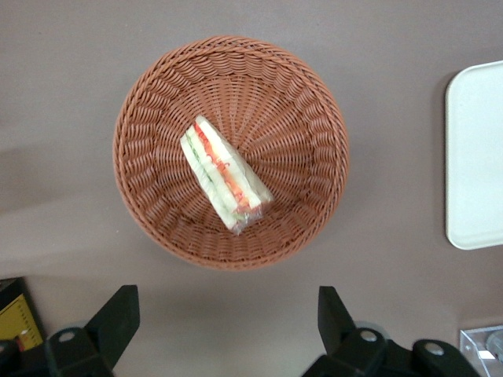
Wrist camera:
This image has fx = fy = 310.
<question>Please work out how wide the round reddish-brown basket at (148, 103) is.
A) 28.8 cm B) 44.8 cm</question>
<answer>A</answer>
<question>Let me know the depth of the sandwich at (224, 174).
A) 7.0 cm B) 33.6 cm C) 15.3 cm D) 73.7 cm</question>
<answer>B</answer>
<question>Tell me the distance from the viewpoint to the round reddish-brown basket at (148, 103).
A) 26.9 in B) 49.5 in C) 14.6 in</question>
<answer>C</answer>
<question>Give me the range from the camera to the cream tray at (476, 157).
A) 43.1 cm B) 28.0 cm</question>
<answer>A</answer>
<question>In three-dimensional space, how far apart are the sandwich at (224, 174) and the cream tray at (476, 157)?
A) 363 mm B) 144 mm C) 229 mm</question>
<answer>A</answer>
